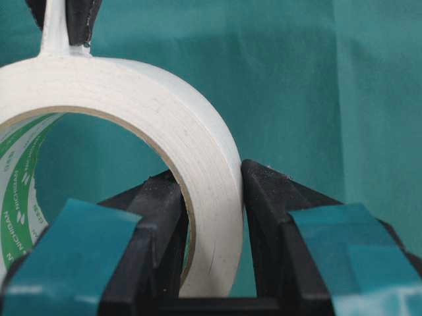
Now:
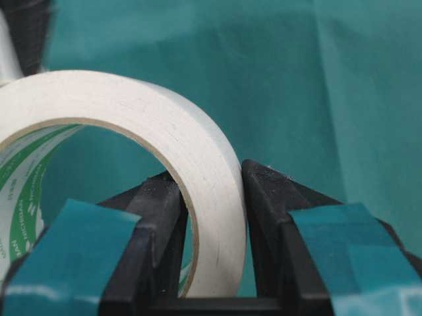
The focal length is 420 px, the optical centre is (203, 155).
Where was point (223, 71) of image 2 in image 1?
[239, 77]
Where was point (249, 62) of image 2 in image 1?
[266, 71]
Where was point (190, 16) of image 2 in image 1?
[213, 18]
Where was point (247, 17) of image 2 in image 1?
[269, 27]
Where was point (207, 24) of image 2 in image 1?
[229, 28]
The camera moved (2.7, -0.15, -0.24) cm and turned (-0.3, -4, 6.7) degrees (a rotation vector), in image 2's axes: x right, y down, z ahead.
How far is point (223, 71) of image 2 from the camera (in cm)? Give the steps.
Match in image 1: (239, 77)
Lens distortion: small
Corrected for the turn = (239, 77) rotated by (0.3, 4, -6.7) degrees = (259, 69)
Parallax in x = 259 - 223 = 36 px
Pixels from centre = 259 - 203 = 56 px
Depth = (focal length × move right - pixels from centre × move ahead) / parallax = (420 × 2.7 - 56 × (-0.24)) / 36 = (1134 - (-13.44)) / 36 = 1147.44 / 36 = 31.9 cm
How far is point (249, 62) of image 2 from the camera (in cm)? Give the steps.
Match in image 1: (266, 71)
Lens distortion: small
Corrected for the turn = (266, 71) rotated by (0.3, 4, -6.7) degrees = (286, 59)
Parallax in x = 286 - 249 = 37 px
Pixels from centre = 286 - 203 = 83 px
Depth = (focal length × move right - pixels from centre × move ahead) / parallax = (420 × 2.7 - 83 × (-0.24)) / 37 = (1134 - (-19.92)) / 37 = 1153.92 / 37 = 31.2 cm
